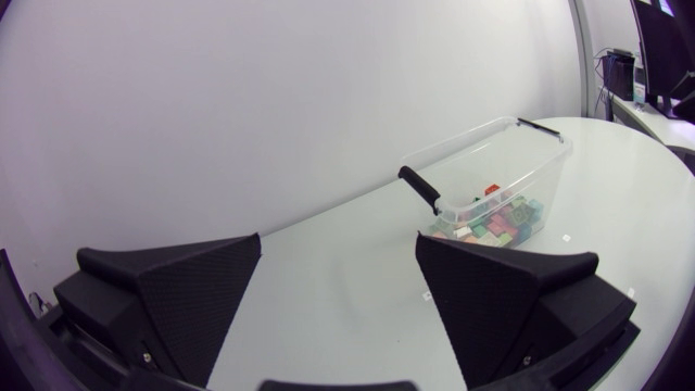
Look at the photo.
Operator: Is the container seen at (494,163) nearer the camera than pixel (367,112) is? Write 1 for yes and 0 for no.
Robot: 1
Operator: Is pixel (253,161) nearer the camera than pixel (278,366) is? Write 1 for yes and 0 for no.
Robot: 0
Operator: Is pixel (353,96) nearer the camera than pixel (419,307) is? Write 1 for yes and 0 for no.
Robot: 0
